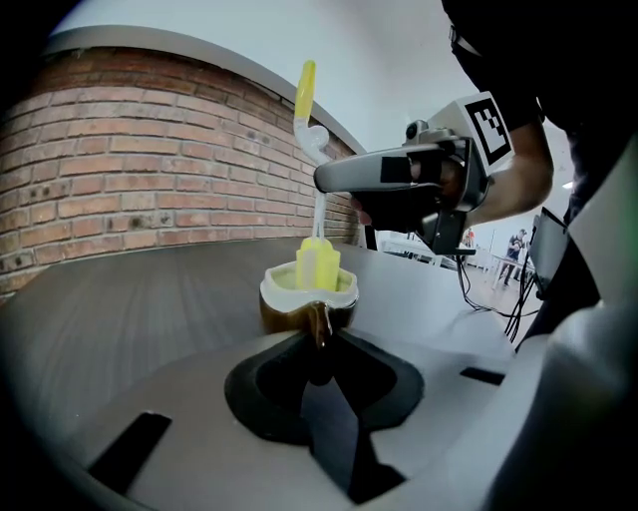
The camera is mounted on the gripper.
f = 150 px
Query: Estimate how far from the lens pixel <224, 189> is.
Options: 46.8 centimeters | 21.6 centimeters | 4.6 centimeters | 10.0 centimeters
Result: 46.8 centimeters
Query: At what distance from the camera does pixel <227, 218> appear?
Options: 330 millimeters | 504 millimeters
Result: 504 millimeters
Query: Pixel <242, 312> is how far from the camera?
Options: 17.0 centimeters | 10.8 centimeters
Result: 17.0 centimeters
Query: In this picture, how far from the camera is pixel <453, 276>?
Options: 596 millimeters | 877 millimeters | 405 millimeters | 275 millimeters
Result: 405 millimeters
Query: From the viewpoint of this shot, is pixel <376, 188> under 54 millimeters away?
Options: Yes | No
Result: No
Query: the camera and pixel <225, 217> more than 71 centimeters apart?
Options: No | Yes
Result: No
